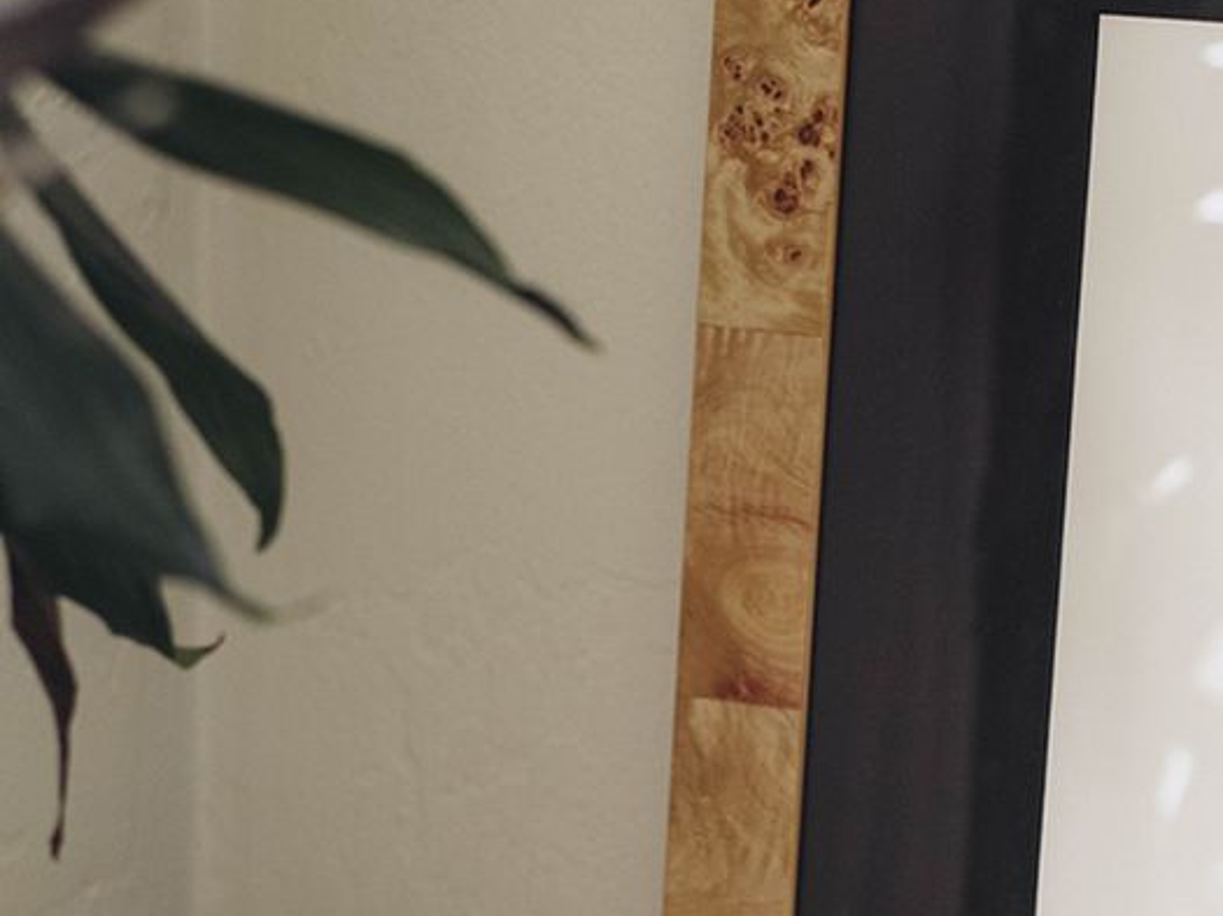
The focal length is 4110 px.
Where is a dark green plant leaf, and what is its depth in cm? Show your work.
Pixel: (294, 161)
Opposite edges: (64, 59), (588, 336)
Apparent size = sqrt((588 - 64)^2 + (336 - 59)^2) = 593 px
Real size: about 12.9 cm
Depth = focal length * real size / apparent size = 4110 * 12.9 / 593 = 89.4 cm
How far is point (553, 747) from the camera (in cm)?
134.9
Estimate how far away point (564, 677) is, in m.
1.342
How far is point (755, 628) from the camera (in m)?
1.197
